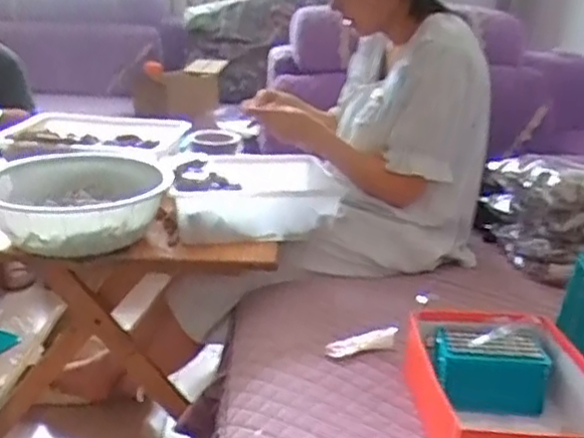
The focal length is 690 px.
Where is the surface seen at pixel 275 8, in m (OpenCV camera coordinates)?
(-0.058, -0.748, 2.460)

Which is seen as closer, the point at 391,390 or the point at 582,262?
the point at 391,390

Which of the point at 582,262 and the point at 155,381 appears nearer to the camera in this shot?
the point at 582,262

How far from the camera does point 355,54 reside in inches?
63.74

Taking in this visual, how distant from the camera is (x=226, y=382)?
1056mm

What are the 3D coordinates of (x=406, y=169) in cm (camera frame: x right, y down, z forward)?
(22.1, -9.6, 135.4)

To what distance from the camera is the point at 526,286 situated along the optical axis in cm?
138.8

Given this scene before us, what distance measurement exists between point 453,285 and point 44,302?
134.4 centimetres

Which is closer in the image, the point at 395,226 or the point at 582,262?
the point at 582,262

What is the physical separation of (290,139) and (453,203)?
35.9 cm

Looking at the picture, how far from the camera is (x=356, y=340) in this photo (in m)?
1.08

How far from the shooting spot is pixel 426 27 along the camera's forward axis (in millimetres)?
1392

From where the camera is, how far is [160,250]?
4.064ft

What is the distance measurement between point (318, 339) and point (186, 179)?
364 millimetres

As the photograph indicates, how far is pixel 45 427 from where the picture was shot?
1.60m

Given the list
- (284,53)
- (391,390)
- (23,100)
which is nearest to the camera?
(391,390)

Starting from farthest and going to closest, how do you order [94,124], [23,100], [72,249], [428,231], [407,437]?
[23,100], [94,124], [428,231], [72,249], [407,437]

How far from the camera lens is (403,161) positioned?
133.5 cm

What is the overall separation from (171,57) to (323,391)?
210.1cm

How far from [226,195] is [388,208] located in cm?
35.0

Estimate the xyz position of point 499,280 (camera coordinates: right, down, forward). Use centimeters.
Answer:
(41.4, 12.4, 140.9)

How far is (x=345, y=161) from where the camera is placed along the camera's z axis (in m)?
1.37

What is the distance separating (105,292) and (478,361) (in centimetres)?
67.4
